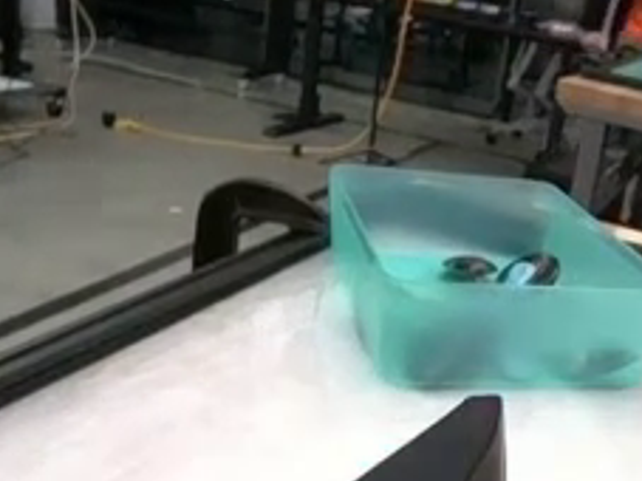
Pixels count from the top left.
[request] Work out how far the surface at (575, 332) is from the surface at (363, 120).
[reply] 4.34 metres
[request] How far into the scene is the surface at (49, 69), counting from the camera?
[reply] 4.85 metres
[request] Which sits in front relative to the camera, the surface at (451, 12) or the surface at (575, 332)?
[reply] the surface at (575, 332)
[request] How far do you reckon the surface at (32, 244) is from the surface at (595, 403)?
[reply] 2.68 metres
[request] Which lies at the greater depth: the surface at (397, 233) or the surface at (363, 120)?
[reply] the surface at (363, 120)
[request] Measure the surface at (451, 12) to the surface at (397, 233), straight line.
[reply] 3.51 metres
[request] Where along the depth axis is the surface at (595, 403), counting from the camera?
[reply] 0.52 metres
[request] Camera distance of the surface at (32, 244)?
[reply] 3.01 metres
